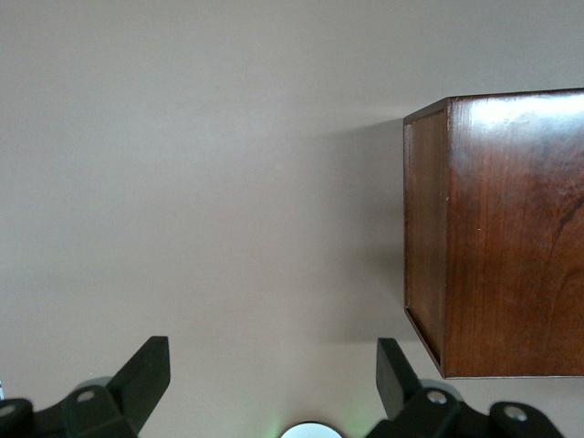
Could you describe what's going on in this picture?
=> Two black gripper fingers reach in from the bottom corners of the view, in front of a plain, pale surface. A glossy brown wooden box-like object sits at the right and casts a soft shadow beside it. Part of a bright, whitish rounded shape shows at the bottom edge between the fingers.
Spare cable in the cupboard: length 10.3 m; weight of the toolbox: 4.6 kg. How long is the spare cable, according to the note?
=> 10.3 m
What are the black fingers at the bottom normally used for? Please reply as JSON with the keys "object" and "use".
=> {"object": "black gripper fingers", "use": "grasping and holding objects"}
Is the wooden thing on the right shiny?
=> Yes, it's glossy.
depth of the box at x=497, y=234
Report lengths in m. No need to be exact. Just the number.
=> 0.41
